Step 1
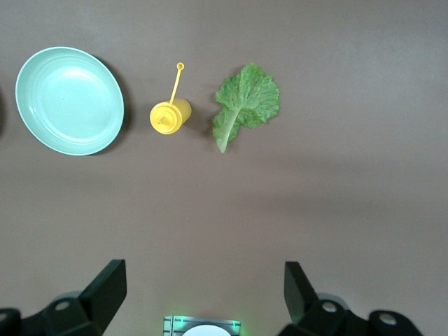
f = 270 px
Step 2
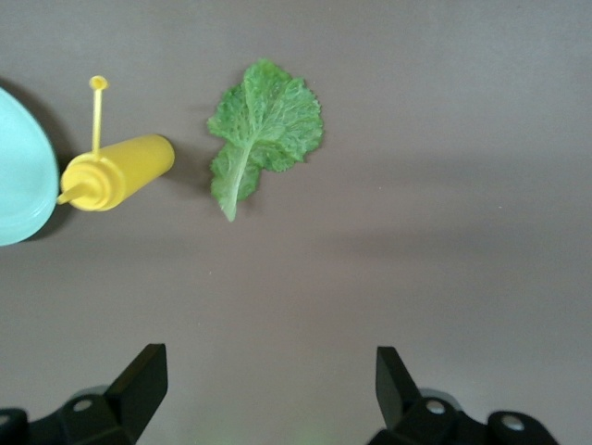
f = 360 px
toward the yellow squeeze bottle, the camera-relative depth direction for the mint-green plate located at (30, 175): closer
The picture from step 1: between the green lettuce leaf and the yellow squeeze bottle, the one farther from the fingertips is the green lettuce leaf.
